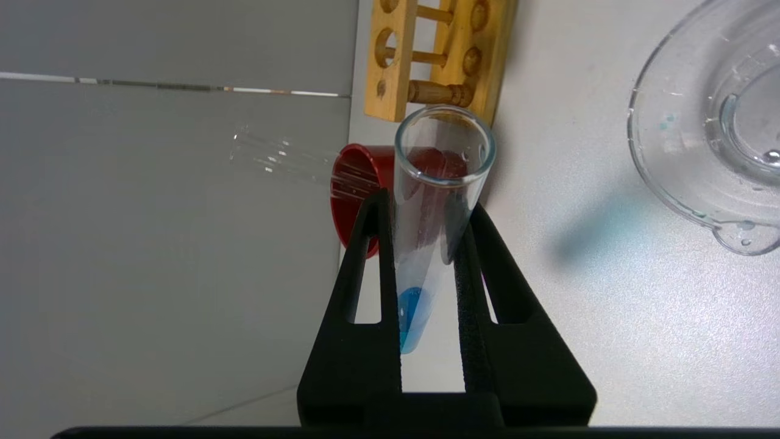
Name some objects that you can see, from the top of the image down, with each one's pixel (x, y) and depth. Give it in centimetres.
- wooden test tube rack: [467, 60], 28.0 cm
- clear glass bowl: [704, 125], 17.8 cm
- clear stirring rod: [280, 158], 43.7 cm
- red plastic cup: [376, 163], 25.3 cm

